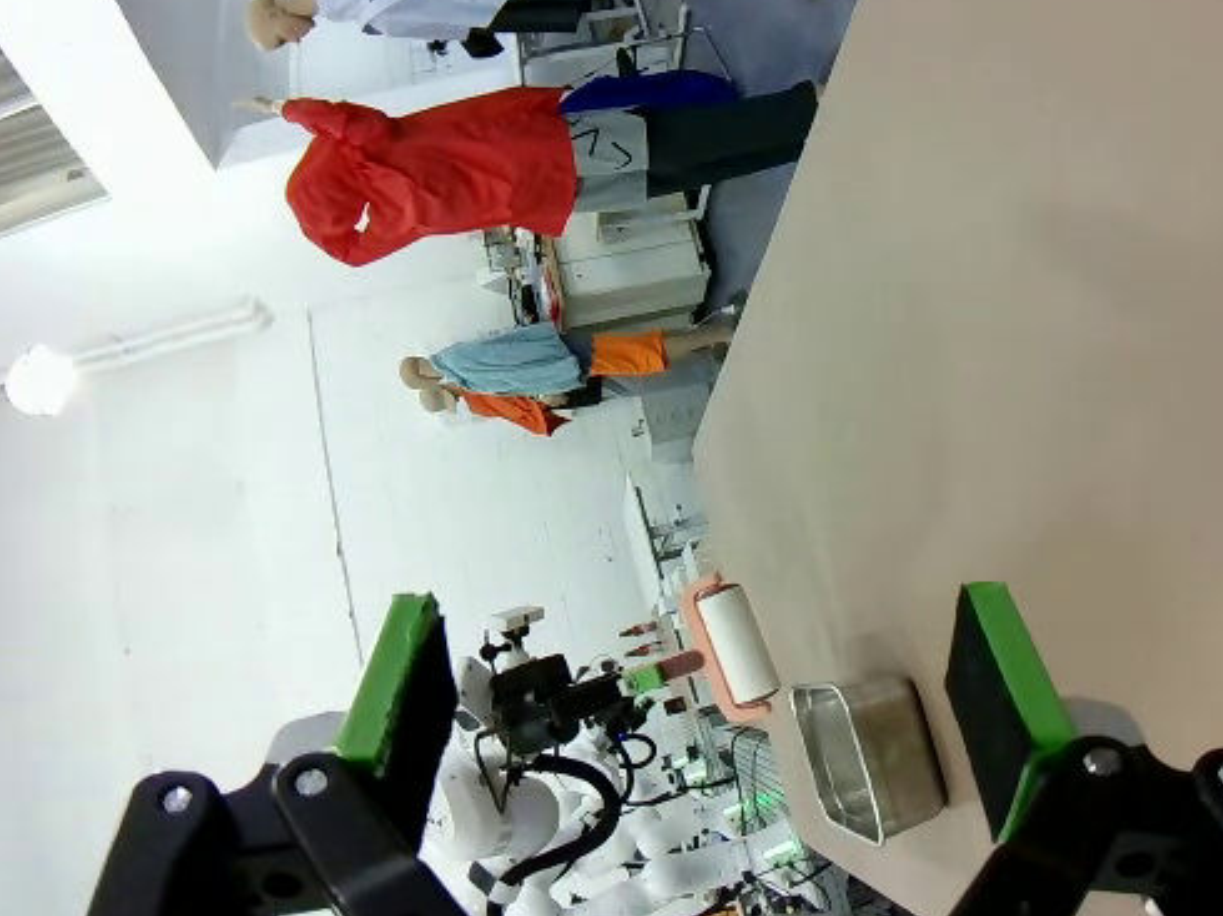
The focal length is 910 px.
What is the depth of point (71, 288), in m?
3.88
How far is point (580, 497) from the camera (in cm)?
493.5
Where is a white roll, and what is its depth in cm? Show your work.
Pixel: (730, 622)
Endpoints: (718, 593), (759, 697)
Apparent size = √((759 − 718)² + (697 − 593)²) = 112 px
Actual size ≈ 10.2 cm
Distance from the camera = focal length × actual size ÷ apparent size = 910 × 10.2 ÷ 112 = 82.9 cm
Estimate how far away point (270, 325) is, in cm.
477.5
